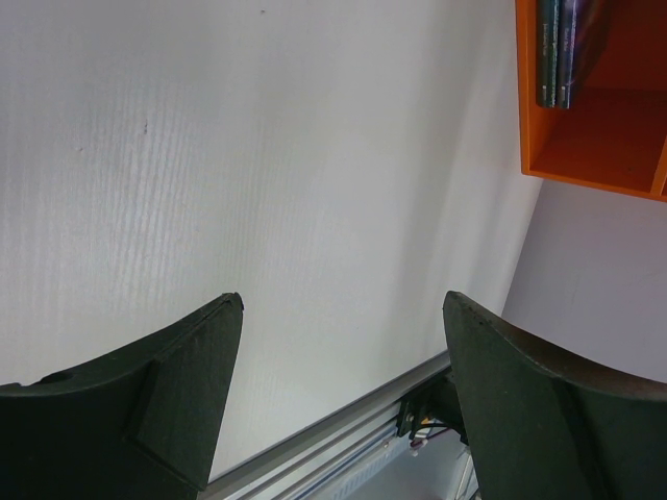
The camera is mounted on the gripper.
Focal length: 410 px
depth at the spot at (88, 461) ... 6.3 cm
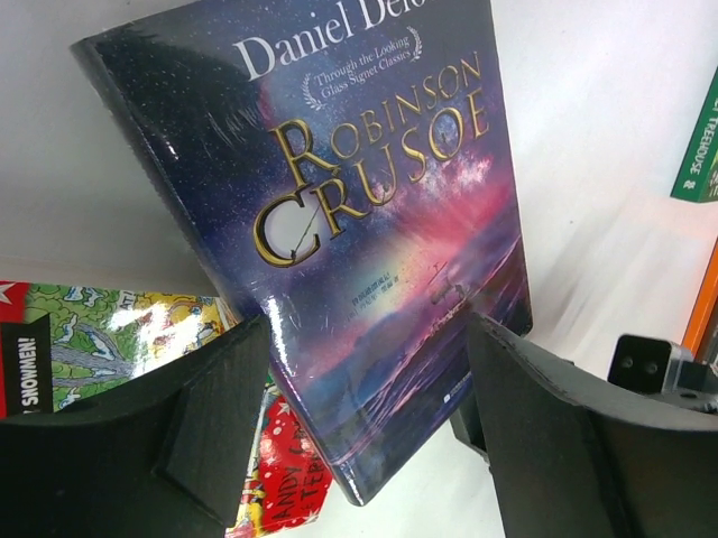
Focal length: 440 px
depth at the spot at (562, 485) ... 7.6 cm
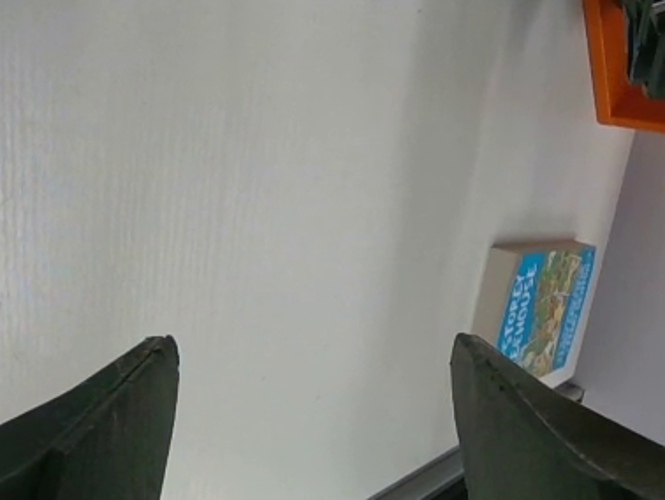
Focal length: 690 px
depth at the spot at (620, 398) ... 84.7 cm
